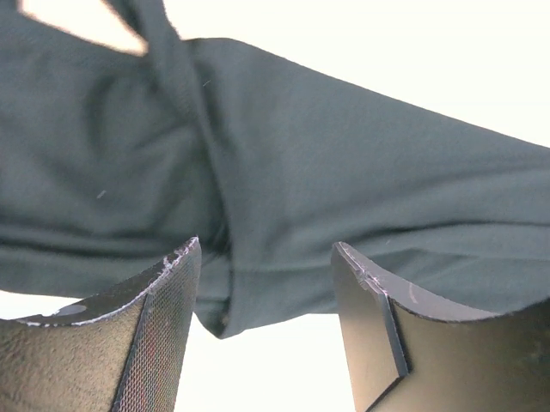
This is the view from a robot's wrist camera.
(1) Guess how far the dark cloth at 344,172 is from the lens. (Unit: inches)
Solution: 9.5
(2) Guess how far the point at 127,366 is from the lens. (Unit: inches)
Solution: 2.9
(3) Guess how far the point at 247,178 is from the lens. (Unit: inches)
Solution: 8.7
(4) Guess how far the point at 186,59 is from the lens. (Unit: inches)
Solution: 7.7
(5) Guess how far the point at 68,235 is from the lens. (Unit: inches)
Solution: 7.3
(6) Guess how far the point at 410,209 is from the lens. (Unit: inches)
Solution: 10.3
